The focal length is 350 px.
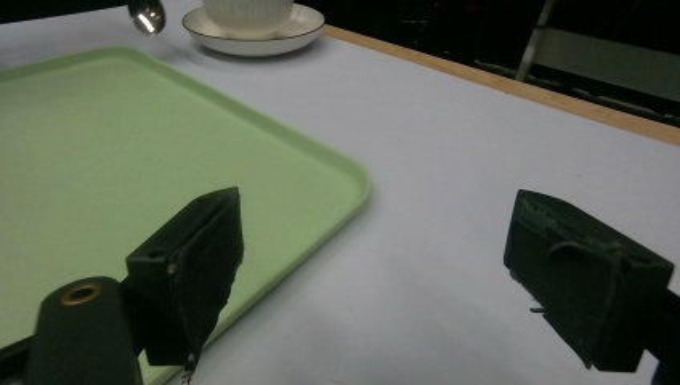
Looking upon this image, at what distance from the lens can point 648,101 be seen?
1663mm

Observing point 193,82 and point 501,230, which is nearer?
point 501,230

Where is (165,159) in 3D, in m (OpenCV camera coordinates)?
(-0.132, -0.025, 0.264)

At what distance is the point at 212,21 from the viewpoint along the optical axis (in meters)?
0.411

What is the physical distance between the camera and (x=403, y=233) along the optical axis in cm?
22.2

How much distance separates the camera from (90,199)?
22.9 cm

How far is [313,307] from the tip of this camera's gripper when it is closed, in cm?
8.9

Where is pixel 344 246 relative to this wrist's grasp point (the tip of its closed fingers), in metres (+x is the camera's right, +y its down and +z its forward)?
(-0.006, 0.026, 0.099)

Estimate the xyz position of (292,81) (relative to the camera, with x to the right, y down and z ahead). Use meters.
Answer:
(-0.051, -0.122, 0.384)

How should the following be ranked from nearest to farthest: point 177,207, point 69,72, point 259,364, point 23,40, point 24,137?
point 259,364 < point 177,207 < point 24,137 < point 69,72 < point 23,40

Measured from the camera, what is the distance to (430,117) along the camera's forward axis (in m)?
0.334

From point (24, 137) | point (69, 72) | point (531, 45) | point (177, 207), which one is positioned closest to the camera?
point (177, 207)

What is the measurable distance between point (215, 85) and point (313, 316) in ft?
0.933

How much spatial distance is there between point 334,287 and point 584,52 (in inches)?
67.24

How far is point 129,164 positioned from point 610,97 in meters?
2.217

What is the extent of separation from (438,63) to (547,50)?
132.9 centimetres

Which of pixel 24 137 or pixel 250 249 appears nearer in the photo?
pixel 250 249

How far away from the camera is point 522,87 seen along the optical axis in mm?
444

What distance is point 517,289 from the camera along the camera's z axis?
7.62 inches

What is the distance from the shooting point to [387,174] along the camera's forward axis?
266 mm

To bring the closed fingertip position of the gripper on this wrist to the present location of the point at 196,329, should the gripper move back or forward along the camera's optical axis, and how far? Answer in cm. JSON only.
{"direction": "back", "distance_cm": 4.3}

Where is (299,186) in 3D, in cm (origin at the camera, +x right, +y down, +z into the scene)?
(-2.8, -0.4, 24.7)

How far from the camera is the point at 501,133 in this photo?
0.317 meters

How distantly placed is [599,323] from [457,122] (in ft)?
0.940

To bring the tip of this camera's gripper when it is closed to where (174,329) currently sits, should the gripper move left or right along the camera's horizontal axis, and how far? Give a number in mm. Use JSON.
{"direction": "left", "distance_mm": 40}

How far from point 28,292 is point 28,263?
0.069 ft

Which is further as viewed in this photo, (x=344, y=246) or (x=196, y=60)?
(x=196, y=60)
